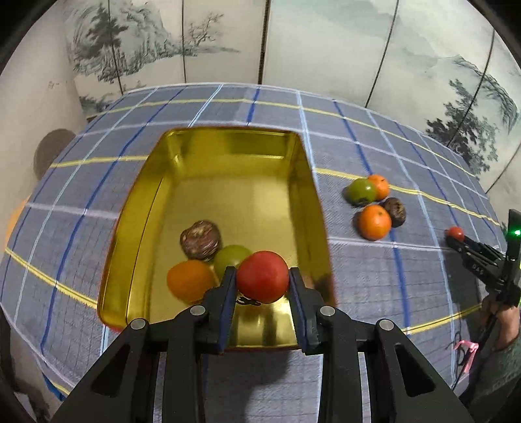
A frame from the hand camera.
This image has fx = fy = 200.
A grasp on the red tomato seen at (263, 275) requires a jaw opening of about 2.8 centimeters.
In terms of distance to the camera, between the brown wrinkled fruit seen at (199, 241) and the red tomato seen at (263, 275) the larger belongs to the brown wrinkled fruit.
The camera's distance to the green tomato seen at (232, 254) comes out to 15.2 centimeters.
